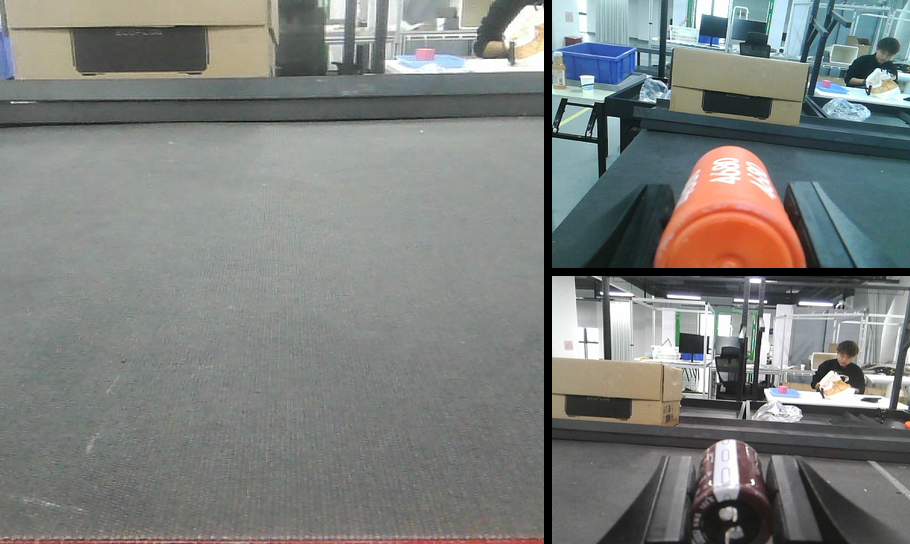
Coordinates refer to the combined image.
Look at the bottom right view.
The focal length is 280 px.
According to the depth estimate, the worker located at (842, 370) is 7.4 ft from the camera.
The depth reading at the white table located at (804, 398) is 6.6 ft.
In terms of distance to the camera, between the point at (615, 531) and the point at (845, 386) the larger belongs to the point at (845, 386).
